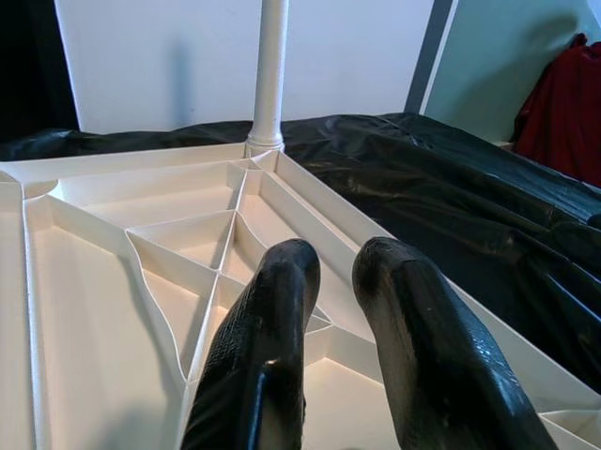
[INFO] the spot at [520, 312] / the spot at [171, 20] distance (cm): 60
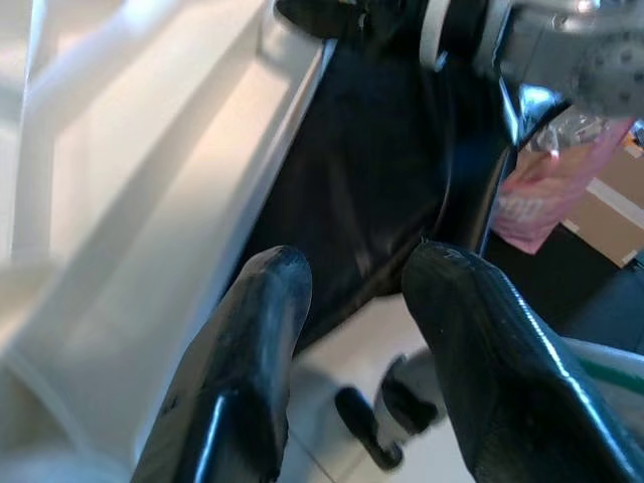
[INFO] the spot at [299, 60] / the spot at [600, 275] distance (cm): 91
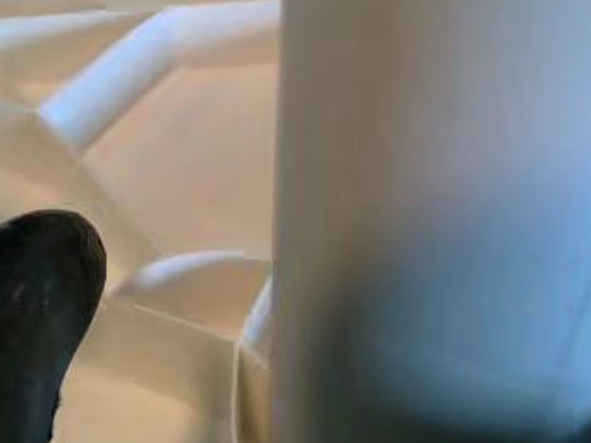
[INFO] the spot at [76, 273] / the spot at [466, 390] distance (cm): 5
